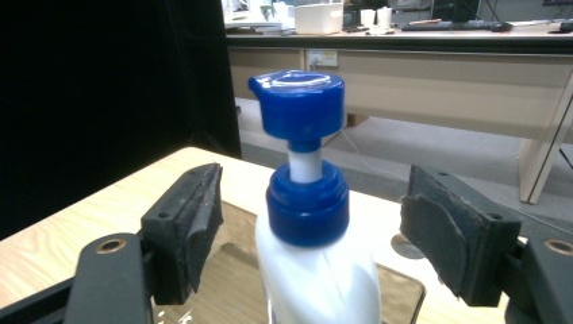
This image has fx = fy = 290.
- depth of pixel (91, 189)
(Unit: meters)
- approximately 1.278 meters
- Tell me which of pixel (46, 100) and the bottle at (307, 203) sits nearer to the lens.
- the bottle at (307, 203)
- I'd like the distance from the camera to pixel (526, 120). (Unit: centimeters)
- approximately 119.3 centimeters
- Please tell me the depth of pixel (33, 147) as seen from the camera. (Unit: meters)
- approximately 1.067 meters
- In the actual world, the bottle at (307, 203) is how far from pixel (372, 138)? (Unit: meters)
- approximately 1.992 meters
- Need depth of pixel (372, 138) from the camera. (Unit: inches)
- approximately 79.2 inches
